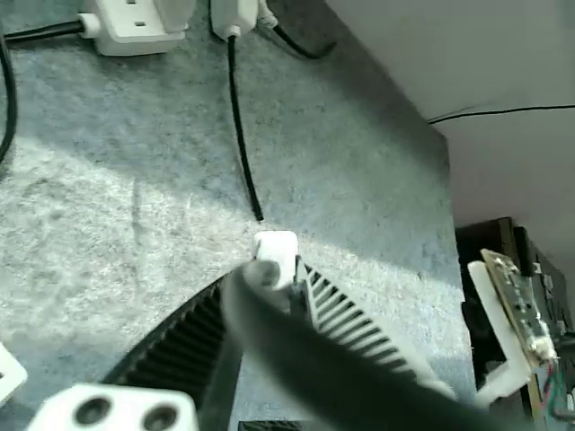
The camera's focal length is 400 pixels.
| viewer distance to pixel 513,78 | 53 centimeters. |
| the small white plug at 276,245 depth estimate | 12 centimeters. |
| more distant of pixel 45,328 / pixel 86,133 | Pixel 86,133. |
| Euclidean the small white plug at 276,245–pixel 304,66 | 31 centimeters. |
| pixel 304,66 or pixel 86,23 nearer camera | Pixel 86,23. |
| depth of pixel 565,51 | 48 centimeters. |
